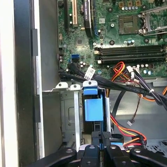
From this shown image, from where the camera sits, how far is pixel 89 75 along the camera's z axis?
0.767ft

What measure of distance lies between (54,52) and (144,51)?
0.19 m

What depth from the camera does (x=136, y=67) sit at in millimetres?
272

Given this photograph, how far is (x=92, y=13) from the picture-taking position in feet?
0.80

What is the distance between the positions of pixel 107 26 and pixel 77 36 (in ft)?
0.23

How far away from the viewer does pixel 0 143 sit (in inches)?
13.50

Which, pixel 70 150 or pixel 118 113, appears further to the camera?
pixel 118 113

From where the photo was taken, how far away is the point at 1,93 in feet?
1.14

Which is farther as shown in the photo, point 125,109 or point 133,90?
point 125,109

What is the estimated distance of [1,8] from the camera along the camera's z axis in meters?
0.35

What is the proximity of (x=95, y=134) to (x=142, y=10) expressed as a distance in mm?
288

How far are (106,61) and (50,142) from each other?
18.3 centimetres

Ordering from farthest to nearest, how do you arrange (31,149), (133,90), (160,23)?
(160,23)
(133,90)
(31,149)

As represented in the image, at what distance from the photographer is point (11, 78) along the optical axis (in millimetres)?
345

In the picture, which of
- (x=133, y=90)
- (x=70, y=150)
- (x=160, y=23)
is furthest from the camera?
(x=160, y=23)

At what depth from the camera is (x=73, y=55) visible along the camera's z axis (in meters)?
0.31

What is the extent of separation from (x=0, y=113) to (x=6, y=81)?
0.08m

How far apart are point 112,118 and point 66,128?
12.9 cm

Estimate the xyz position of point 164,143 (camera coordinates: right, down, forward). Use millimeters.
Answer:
(178, 132, 290)

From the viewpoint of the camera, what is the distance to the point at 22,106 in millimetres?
155

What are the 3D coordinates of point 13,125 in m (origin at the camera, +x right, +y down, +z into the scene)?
(-0.170, 0.103, 0.341)

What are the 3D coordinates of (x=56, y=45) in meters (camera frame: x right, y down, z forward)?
(-0.058, -0.080, 0.297)
